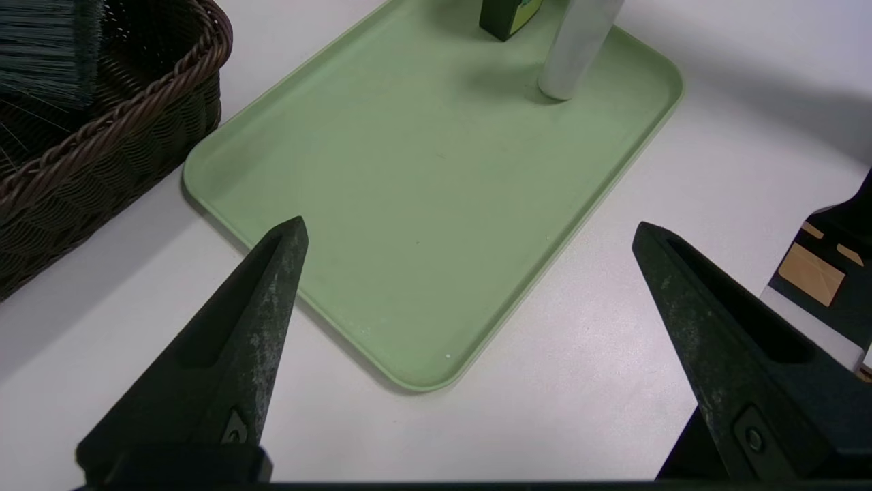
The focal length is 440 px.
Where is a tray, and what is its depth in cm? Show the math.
Position in the image: (443, 172)
Edges: (334, 41), (561, 248)
Size in the image = sqrt((561 - 334)**2 + (248 - 41)**2) = 307 px
Actual size ~ 27.1 cm
Distance = focal length * actual size / size in the image = 440 * 27.1 / 307 = 38.8 cm
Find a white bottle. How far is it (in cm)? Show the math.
Position in the image: (588, 19)
Edges: (556, 34), (597, 53)
Size in the image = sqrt((597 - 556)**2 + (53 - 34)**2) = 45 px
Actual size ~ 3.5 cm
Distance = focal length * actual size / size in the image = 440 * 3.5 / 45 = 34.2 cm
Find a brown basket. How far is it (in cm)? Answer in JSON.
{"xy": [167, 38], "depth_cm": 33.5}
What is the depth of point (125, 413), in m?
0.07
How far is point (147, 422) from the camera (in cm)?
6.4
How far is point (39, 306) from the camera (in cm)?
30.5
